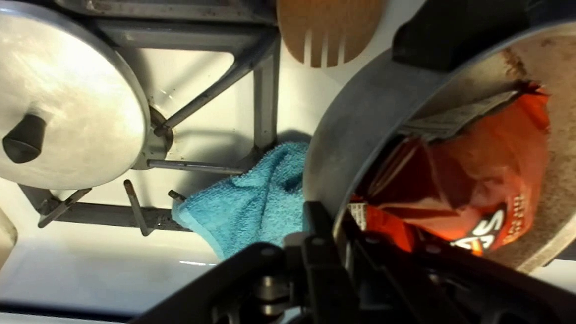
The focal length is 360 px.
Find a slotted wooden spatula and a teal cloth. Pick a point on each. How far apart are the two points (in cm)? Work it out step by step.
Slotted wooden spatula: pixel (328, 30), depth ≈ 23.3 cm
Teal cloth: pixel (254, 203), depth ≈ 31.3 cm
Offset across the image ≈ 12.6 cm
Depth offset = 31.3 − 23.3 = 8.0 cm
Total distance = √(offset across the image² + depth offset²) = √(12.6² + 8.0²) = 14.9 cm
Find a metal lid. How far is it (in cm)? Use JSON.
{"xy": [85, 94], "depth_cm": 23.9}
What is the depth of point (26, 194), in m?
0.382
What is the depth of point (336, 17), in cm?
22.8
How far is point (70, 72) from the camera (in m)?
0.227
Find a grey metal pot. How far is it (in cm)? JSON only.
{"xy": [363, 114], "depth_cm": 14.1}
